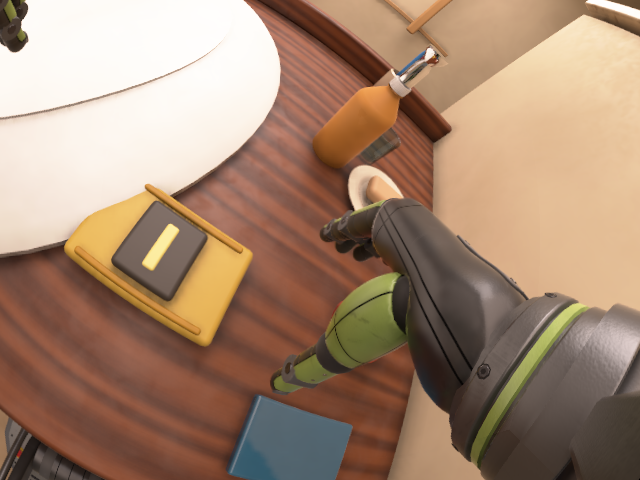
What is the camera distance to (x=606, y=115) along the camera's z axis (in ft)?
0.931

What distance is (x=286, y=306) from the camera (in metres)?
0.335

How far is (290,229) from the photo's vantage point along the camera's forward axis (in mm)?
380

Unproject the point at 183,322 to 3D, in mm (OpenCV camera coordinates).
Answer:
(-128, 77, 233)

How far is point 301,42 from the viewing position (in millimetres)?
611

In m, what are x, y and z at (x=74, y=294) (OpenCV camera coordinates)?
(-0.243, 0.054, 0.198)

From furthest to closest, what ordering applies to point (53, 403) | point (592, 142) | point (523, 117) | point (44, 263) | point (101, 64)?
point (523, 117) > point (592, 142) > point (101, 64) > point (44, 263) > point (53, 403)

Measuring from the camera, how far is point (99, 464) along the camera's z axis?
145 mm

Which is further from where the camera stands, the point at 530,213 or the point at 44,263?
the point at 530,213

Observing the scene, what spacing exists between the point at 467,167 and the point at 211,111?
0.577 metres

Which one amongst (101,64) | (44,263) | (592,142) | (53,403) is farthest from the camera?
(592,142)

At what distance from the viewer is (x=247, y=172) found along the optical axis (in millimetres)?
373

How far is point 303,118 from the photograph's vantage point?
48.6 cm

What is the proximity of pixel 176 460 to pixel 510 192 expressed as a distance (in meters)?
0.649

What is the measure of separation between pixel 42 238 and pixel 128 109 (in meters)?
0.167

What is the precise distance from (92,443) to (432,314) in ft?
1.027

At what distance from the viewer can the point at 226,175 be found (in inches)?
13.85

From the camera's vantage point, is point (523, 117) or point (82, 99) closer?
point (82, 99)

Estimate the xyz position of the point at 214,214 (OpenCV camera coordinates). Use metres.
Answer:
(-0.128, -0.031, 0.323)

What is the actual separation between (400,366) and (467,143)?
592mm

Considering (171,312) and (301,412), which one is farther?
(301,412)

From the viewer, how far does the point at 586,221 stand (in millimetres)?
278

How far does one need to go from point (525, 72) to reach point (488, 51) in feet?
3.970
